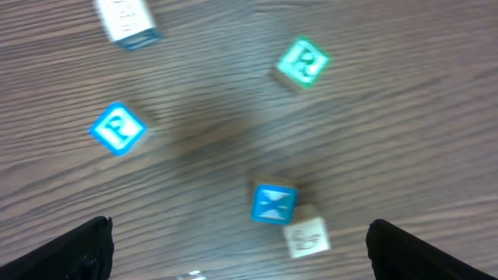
| TCP to the green cube near x=301, y=65 along tool axis | 11.7 cm |
| EE-frame delta to the pale wooden cube near x=306, y=233 | right: 4.7 cm, down: 7.9 cm, forward: 7.8 cm |
| the green cube near x=301, y=65 side relative to gripper (left/right) | right |
| vertical error from the tool axis to the green cube near x=301, y=65, wrist view | up: 4.4 cm |
